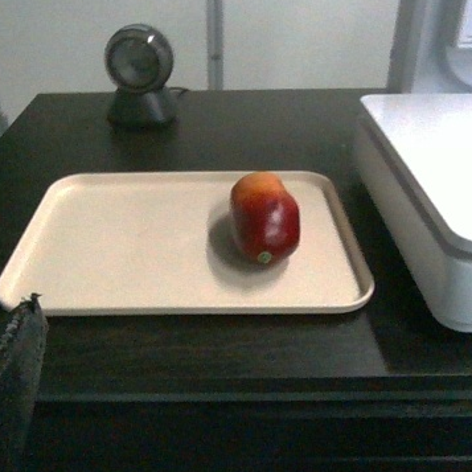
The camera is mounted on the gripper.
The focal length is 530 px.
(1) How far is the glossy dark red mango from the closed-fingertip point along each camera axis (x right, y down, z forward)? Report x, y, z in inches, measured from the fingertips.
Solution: [1.3, -0.3, 13.1]
